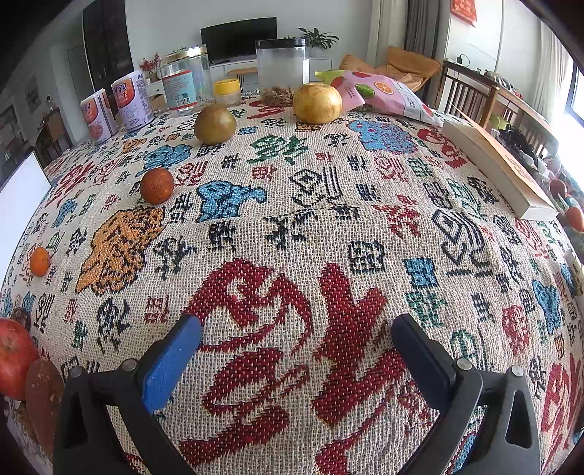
Estimate the camera's range to the dark orange fruit located at (157, 185).
(1) 305 mm
(2) 157 mm
=> 2
Is it the case that the snack bag located at (387, 93) is closer to the camera than the yellow round fruit located at (317, 103)?
(1) Yes
(2) No
=> 2
Tell me the distance from the viewpoint to the greenish-brown round fruit located at (214, 124).
(1) 403 mm
(2) 788 mm
(3) 206 mm
(4) 1540 mm
=> 3
